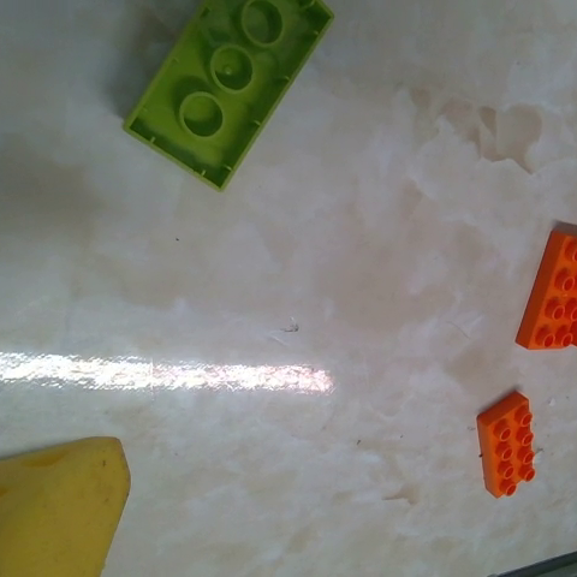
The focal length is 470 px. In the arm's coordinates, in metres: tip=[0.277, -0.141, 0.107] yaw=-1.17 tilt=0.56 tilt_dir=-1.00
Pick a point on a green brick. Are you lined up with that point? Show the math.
Green brick: at (230, 87)
Spot straight below the gripper: (220, 307)
Offset right in the image ≈ 0.007 m
Offset up in the image ≈ 0.072 m
Image right, in the arm's axes = (cos(yaw), sin(yaw)) = (cos(-1.17), sin(-1.17)) = (0.390, -0.921)
Image up, in the arm's axes = (-sin(yaw), cos(yaw)) = (0.921, 0.390)
Move = offset right × image right + offset up × image up = 0.007 × (0.390, -0.921) + 0.072 × (0.921, 0.390) = (0.069, 0.022) m
New position = tip + move = (0.277, -0.141) + (0.069, 0.022) = (0.346, -0.119) m
Distance to move = √(0.069² + 0.022²) = 0.072 m
Lined up (within 0.02 m)? 0.072 ≥ 0.02, so no
